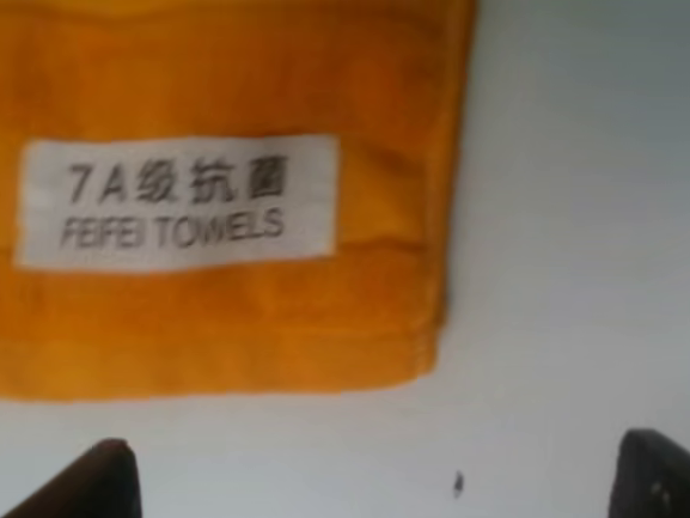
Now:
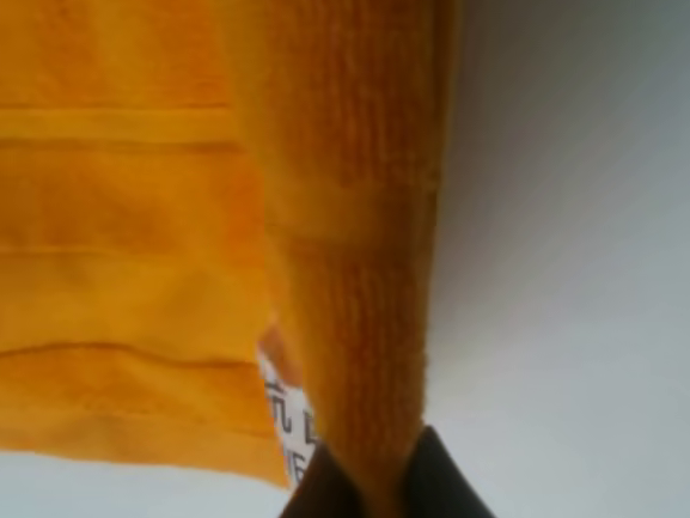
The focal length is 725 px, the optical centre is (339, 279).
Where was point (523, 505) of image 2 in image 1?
[322, 411]
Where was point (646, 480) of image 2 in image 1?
[435, 388]
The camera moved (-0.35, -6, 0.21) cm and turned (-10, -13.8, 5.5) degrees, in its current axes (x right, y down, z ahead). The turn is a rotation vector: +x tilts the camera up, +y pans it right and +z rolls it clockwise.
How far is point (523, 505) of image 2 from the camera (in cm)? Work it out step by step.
Match in image 1: (322, 411)
Lens distortion: small
With the camera's turn undone = (322, 411) rotated by (10, 13.8, -5.5) degrees = (505, 277)
Disparity in y = 277 - 505 = -228 px
Pixels from centre = 277 - 279 = -2 px
Depth = (focal length · move down - pixels from centre · move ahead) / disparity = (725 · (-6) - (-2) · 0.21) / (-228) = (-4350 - (-0.42)) / (-228) = -4349.58 / (-228) = 19.1 cm
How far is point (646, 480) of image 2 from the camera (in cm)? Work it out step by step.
Match in image 1: (435, 388)
Lens distortion: small
With the camera's turn undone = (435, 388) rotated by (10, 13.8, -5.5) degrees = (625, 244)
Disparity in y = 244 - 480 = -236 px
Pixels from centre = 244 - 279 = -35 px
Depth = (focal length · move down - pixels from centre · move ahead) / disparity = (725 · (-6) - (-35) · 0.21) / (-236) = (-4350 - (-7.35)) / (-236) = -4342.65 / (-236) = 18.4 cm
